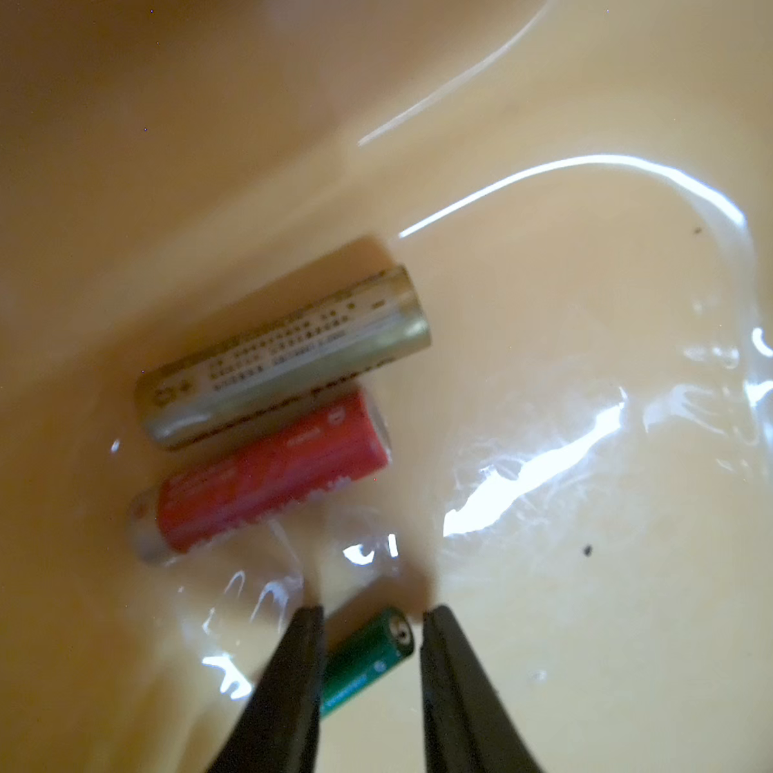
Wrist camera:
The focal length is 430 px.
How far off are the gripper fingertips from the green battery? In m, please.
About 0.004 m.
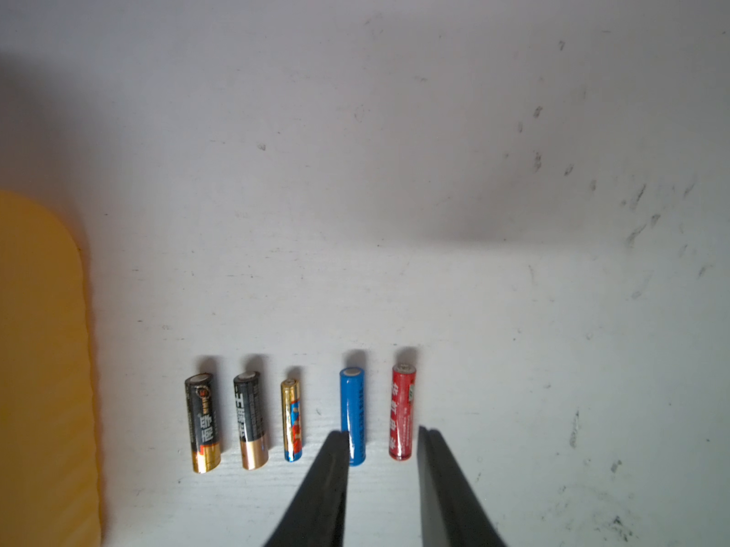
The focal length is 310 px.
How far off are the gripper fingertips from the red battery at x=402, y=371? In m, please.
About 0.072 m.
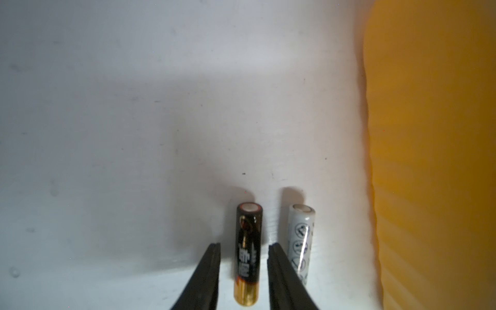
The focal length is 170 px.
How far off are the gripper fingertips from the gold-black battery at x=248, y=211? In m, please.
About 0.023 m.
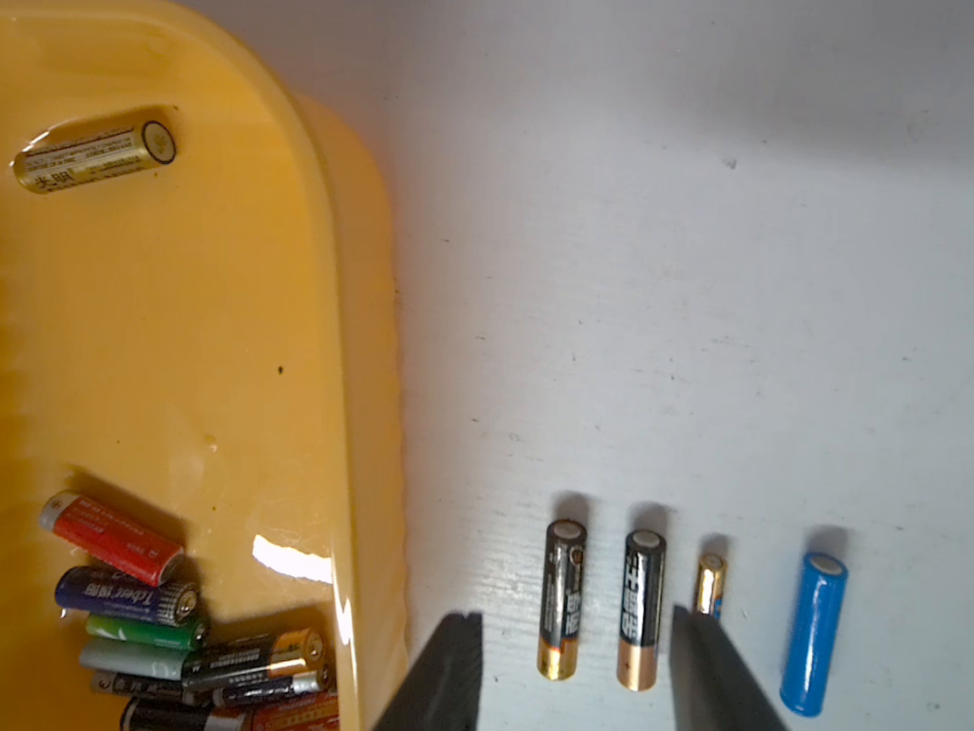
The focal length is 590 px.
How far off are the gripper fingertips from the blue battery at x=823, y=568? In m, please.
About 0.128 m.
